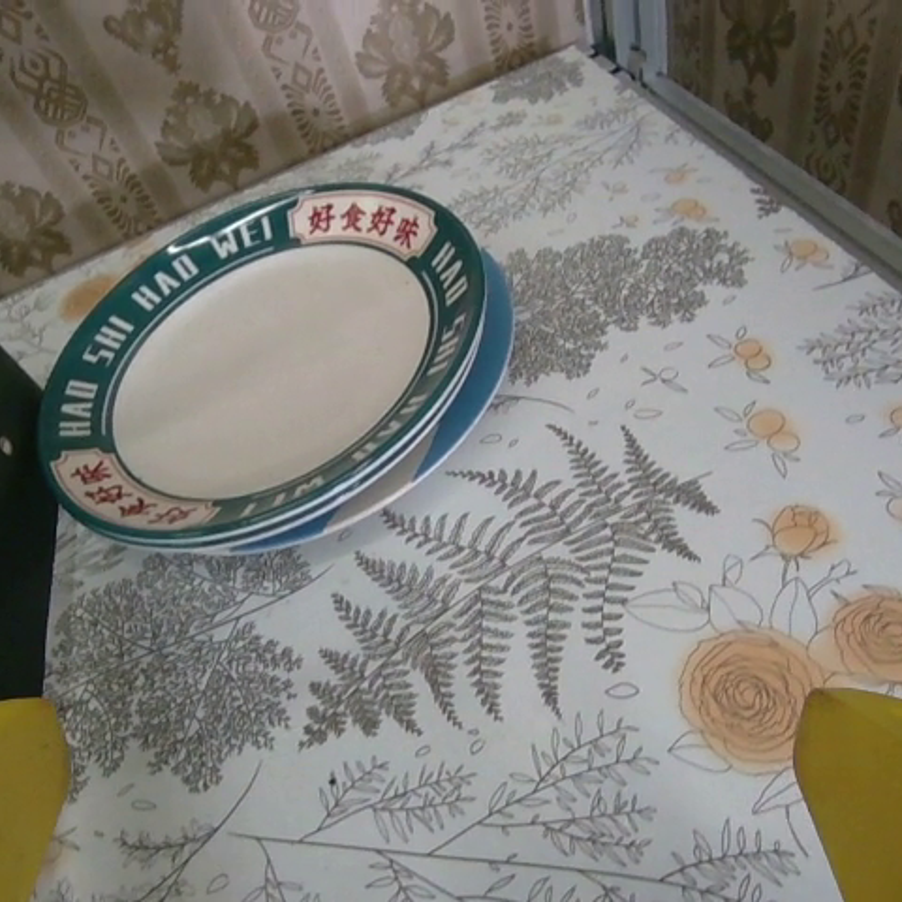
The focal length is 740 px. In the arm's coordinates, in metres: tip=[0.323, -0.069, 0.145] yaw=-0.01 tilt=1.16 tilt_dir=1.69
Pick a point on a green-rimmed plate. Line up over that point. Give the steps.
Green-rimmed plate: pixel (280, 348)
Spot straight below the gripper: (572, 897)
Error right in the picture ≈ -0.095 m
Error up in the picture ≈ 0.214 m
Picture right, in the arm's axes = (cos(yaw), sin(yaw)) = (cos(-0.01), sin(-0.01)) = (1.000, -0.010)
Picture up, in the arm's axes = (-sin(yaw), cos(yaw)) = (0.010, 1.000)
Move = error right × picture right + error up × picture up = -0.095 × (1.000, -0.010) + 0.214 × (0.010, 1.000) = (-0.093, 0.215) m
Target = tip + move = (0.323, -0.069) + (-0.093, 0.215) = (0.230, 0.146) m
Length of the move = √((-0.093)² + 0.215²) = 0.234 m
Lined up before moving (within 0.02 m)? 0.234 ≥ 0.02, so no
